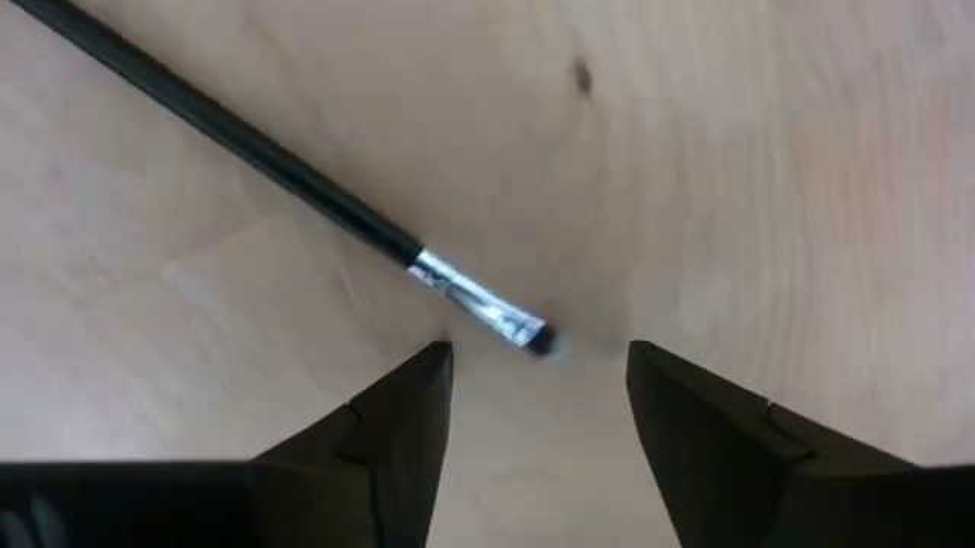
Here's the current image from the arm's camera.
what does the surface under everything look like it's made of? it looks like it's made of light-coloured wood.
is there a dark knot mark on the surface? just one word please yes
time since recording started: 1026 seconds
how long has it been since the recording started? it's been 1026 seconds since the recording started.
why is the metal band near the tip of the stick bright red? it's not red, it's silver
Robot, how far are your fingertips from the single dark-handled brush at x=305, y=174 in inches? 2.4 in
